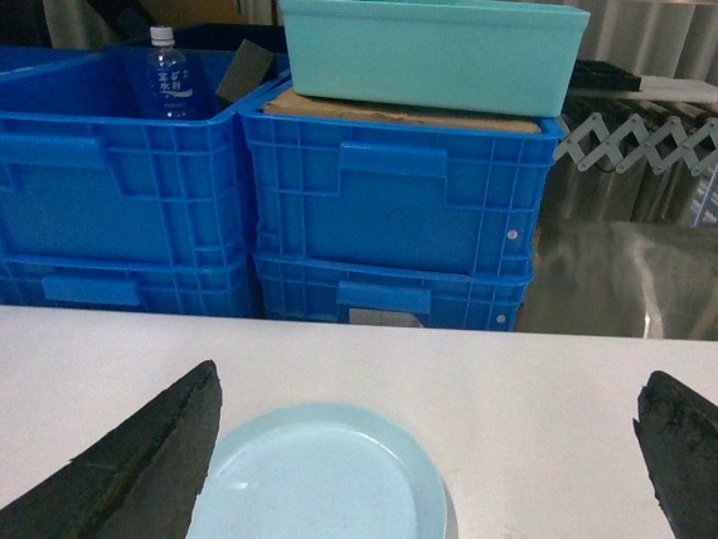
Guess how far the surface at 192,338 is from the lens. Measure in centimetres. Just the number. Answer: 51.8
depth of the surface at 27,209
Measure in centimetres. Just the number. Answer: 52.6
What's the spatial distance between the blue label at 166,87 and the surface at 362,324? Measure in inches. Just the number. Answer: 18.5
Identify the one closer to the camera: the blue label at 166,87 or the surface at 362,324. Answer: surface at 362,324
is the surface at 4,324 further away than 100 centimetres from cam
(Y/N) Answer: N
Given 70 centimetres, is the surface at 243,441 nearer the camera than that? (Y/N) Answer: Y
